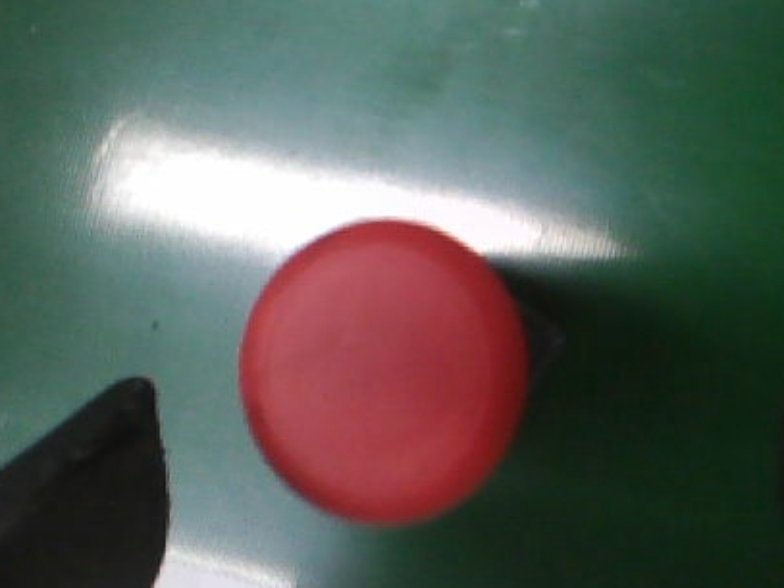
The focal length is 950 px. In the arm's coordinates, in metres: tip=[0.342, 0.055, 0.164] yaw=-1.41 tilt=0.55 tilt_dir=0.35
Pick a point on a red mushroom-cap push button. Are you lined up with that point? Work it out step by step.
Red mushroom-cap push button: at (384, 371)
Spot straight below the gripper: (492, 446)
Gap right in the picture: about -0.013 m
Gap up in the picture: about 0.009 m
Picture right, in the arm's axes = (cos(yaw), sin(yaw)) = (cos(-1.41), sin(-1.41)) = (0.160, -0.987)
Picture up, in the arm's axes = (-sin(yaw), cos(yaw)) = (0.987, 0.160)
Move = gap right * picture right + gap up * picture up = -0.013 * (0.160, -0.987) + 0.009 * (0.987, 0.160) = (0.007, 0.014) m
Target = tip + move = (0.342, 0.055) + (0.007, 0.014) = (0.349, 0.069) m
Length of the move = sqrt(0.007^2 + 0.014^2) = 0.016 m
Lined up (within 0.02 m)? 0.016 < 0.02, so yes
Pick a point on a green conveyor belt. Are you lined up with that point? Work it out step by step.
Green conveyor belt: at (628, 93)
Spot straight below the gripper: (492, 446)
Gap right in the picture: about 0.023 m
Gap up in the picture: about 0.064 m
Picture right, in the arm's axes = (cos(yaw), sin(yaw)) = (cos(-1.41), sin(-1.41)) = (0.160, -0.987)
Picture up, in the arm's axes = (-sin(yaw), cos(yaw)) = (0.987, 0.160)
Move = gap right * picture right + gap up * picture up = 0.023 * (0.160, -0.987) + 0.064 * (0.987, 0.160) = (0.067, -0.012) m
Target = tip + move = (0.342, 0.055) + (0.067, -0.012) = (0.409, 0.043) m
Length of the move = sqrt(0.067^2 + (-0.012)^2) = 0.068 m
Lined up (within 0.02 m)? 0.068 >= 0.02, so no
